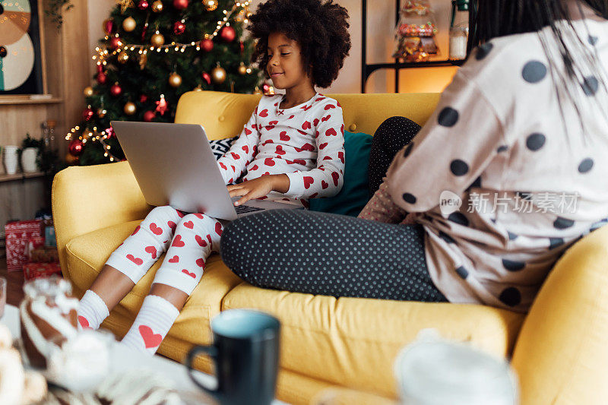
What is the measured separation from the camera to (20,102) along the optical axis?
9.39 ft

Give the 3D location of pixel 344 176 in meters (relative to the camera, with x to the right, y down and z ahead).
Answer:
(0.12, -0.08, 1.61)

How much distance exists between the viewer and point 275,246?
1.01 meters

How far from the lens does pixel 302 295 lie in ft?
3.44

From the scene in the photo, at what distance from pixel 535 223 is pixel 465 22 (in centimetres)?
211

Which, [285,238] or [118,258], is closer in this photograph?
[285,238]

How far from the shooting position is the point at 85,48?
118 inches

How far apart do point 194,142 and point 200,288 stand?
32 centimetres

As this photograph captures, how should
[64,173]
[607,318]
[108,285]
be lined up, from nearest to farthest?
[607,318] < [108,285] < [64,173]

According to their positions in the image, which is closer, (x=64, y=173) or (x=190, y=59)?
(x=64, y=173)

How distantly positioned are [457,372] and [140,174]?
121 cm

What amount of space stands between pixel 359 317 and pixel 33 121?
271 centimetres

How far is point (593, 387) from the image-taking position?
78 centimetres

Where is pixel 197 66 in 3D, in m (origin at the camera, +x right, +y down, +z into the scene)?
(-0.53, -0.68, 2.65)

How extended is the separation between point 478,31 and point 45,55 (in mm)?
2750

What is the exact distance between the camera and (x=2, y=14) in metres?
2.69

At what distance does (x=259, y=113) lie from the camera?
5.97ft

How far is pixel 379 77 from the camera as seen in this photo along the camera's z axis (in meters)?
3.44

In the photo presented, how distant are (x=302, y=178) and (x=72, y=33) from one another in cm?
210

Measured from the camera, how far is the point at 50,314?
0.62 metres

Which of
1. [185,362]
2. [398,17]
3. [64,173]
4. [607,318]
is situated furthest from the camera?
[398,17]

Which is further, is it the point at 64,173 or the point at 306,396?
the point at 64,173

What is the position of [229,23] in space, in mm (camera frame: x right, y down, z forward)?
(-375, -894, 2670)
